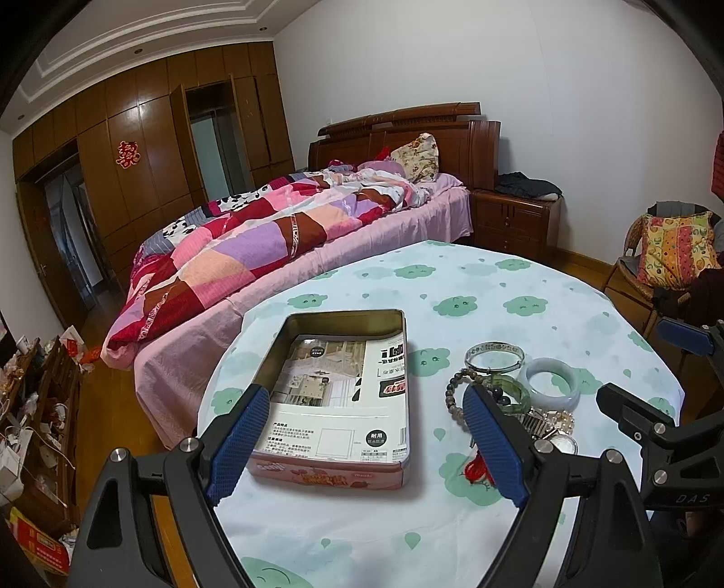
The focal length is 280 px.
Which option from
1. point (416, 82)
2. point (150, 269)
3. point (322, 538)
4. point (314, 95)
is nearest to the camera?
point (322, 538)

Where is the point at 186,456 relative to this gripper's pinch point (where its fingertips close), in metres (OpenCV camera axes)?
(-0.052, 0.007, -0.070)

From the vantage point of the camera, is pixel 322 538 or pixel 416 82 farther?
pixel 416 82

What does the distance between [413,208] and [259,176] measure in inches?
98.31

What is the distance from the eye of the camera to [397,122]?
185.8 centimetres

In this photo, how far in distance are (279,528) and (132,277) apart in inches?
63.52

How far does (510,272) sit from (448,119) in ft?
5.734

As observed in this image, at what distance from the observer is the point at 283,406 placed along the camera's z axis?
27.9 centimetres

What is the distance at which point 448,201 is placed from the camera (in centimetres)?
145.7

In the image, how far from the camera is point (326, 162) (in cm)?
249.8

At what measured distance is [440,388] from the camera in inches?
11.01

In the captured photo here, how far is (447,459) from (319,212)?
1126 mm

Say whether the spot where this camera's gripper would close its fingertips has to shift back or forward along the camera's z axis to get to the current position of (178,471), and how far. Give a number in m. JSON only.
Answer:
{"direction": "back", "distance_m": 0.076}

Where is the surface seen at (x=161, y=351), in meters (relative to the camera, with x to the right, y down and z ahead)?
(-0.614, 0.119, 0.673)

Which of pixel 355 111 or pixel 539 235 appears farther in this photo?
pixel 355 111

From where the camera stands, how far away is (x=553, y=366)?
257 mm

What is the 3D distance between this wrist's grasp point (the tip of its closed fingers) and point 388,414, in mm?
146

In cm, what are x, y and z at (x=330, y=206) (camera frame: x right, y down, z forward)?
(-15.8, -48.1, 120.3)

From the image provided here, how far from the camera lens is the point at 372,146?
6.711 ft

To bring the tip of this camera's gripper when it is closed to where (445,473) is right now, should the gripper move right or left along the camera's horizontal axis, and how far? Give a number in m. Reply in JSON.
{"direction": "right", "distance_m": 0.068}

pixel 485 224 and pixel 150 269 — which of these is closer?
pixel 150 269

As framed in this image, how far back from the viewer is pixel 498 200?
1.420 m

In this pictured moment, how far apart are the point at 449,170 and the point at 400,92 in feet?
2.999

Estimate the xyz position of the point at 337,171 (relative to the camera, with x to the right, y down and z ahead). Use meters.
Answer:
(-0.221, -1.138, 2.046)

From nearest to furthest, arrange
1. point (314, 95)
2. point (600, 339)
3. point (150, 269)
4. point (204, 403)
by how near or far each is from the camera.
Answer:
1. point (600, 339)
2. point (204, 403)
3. point (150, 269)
4. point (314, 95)

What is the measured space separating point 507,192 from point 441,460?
1701 millimetres

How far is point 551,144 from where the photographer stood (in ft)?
4.075
